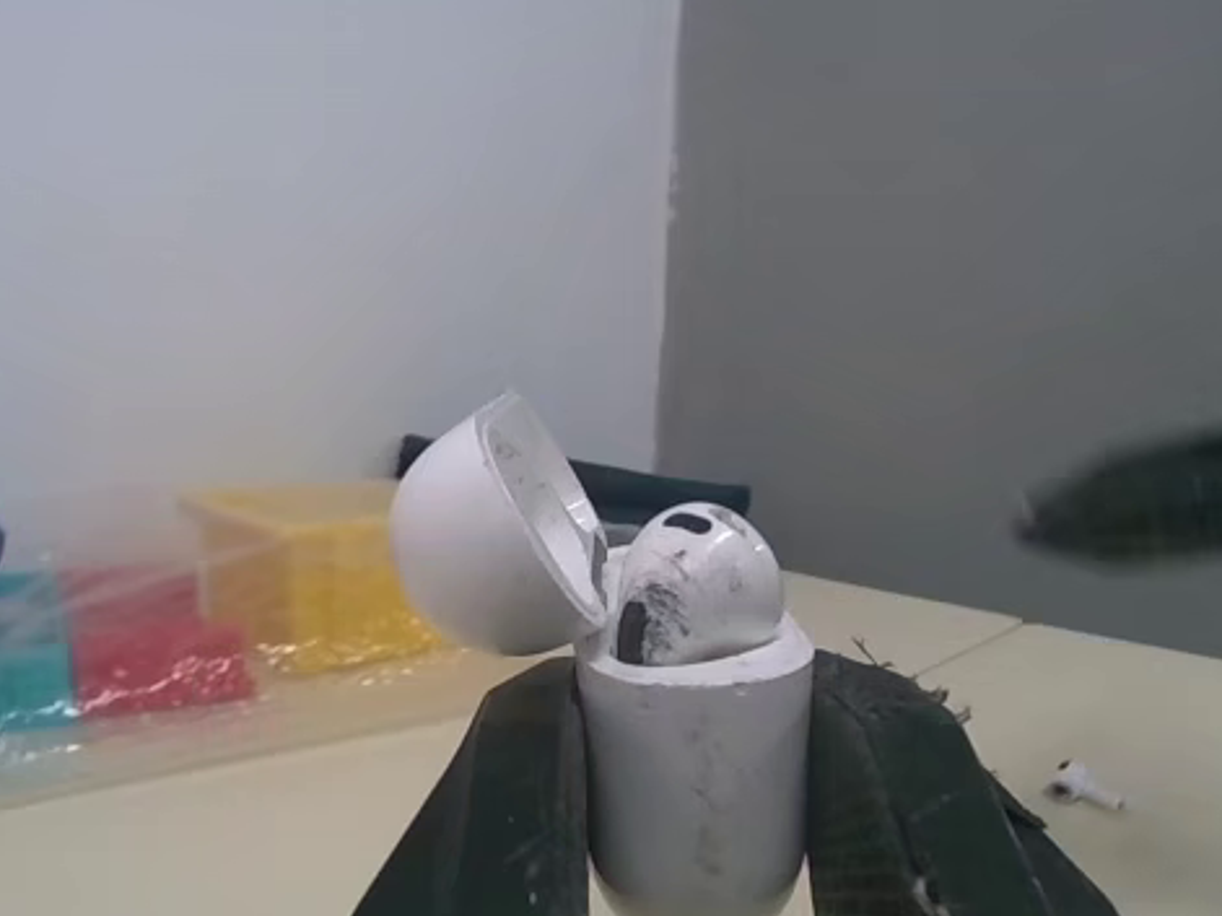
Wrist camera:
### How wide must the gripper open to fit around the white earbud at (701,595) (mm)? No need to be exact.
13

